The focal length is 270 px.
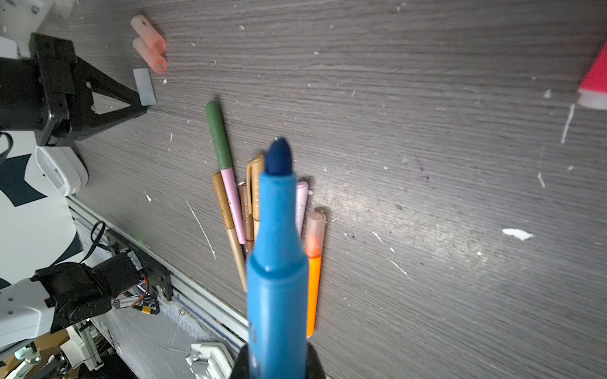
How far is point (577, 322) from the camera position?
163 mm

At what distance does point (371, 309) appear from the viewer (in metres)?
0.23

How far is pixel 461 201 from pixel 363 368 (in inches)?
7.08

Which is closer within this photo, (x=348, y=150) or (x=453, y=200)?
(x=453, y=200)

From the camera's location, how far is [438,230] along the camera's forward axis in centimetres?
18.6

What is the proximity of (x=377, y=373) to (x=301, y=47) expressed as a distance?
0.27 m

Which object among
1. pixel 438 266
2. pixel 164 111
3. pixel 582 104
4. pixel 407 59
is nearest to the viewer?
pixel 582 104

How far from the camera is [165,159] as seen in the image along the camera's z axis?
329 millimetres

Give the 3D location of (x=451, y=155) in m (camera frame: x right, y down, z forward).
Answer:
(0.085, -0.018, 0.169)

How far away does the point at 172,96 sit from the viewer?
28.3cm

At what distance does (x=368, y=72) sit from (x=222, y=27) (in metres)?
0.13

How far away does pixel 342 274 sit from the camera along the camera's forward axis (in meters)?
0.24

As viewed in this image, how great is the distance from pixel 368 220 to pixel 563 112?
114 mm

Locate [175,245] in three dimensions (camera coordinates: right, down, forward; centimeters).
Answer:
(-19.3, 7.9, 38.8)

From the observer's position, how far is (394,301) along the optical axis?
0.22 metres

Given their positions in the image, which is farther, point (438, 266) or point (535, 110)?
point (438, 266)

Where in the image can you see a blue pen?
(278, 260)

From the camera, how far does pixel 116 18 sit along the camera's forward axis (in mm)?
291

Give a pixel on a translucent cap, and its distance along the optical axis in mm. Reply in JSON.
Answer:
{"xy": [315, 226], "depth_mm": 223}
